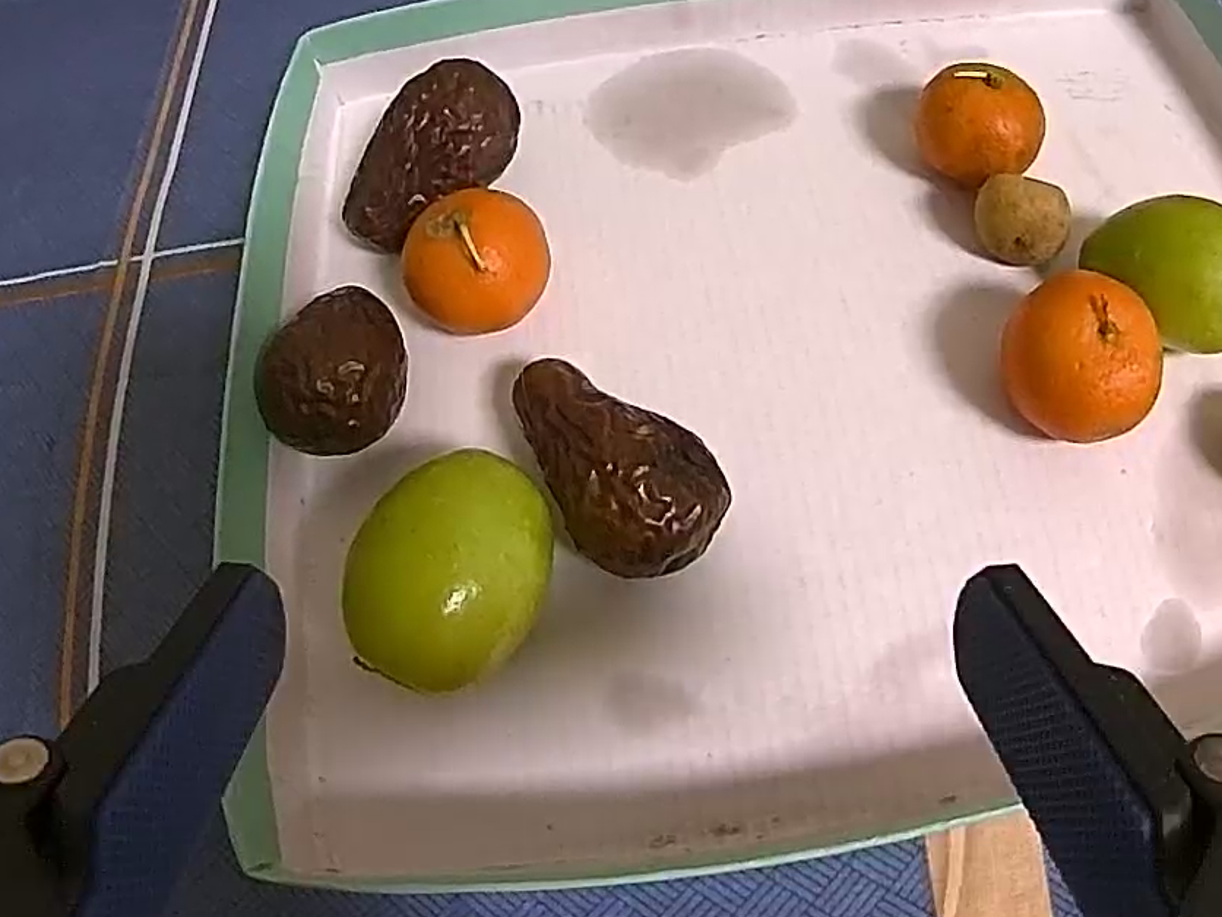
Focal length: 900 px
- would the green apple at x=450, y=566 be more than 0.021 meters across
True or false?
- true
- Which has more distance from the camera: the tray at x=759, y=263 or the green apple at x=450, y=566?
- Farther: the tray
